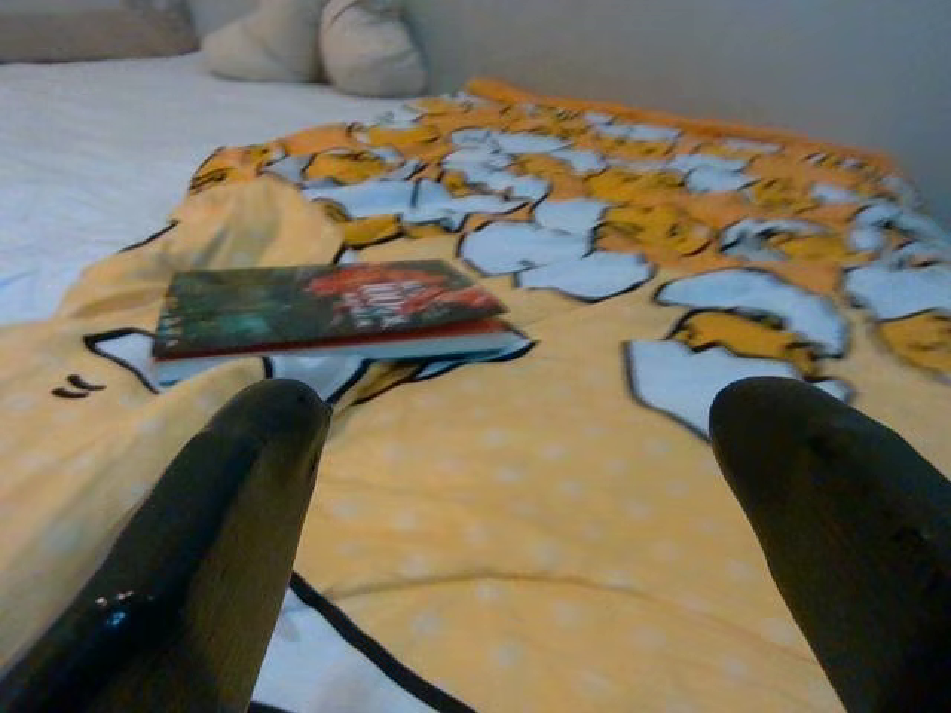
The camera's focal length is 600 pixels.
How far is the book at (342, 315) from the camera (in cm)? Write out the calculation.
Physical size ≈ 19.5 cm
Edges: (154, 330), (501, 303)
Apparent size = √((501 - 154)² + (330 - 303)²) = 348 px
Distance = focal length · physical size / apparent size = 600 · 19.5 / 348 = 33.6 cm
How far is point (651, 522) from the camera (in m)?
0.261
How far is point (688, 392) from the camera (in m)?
0.346
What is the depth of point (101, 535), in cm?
20.6
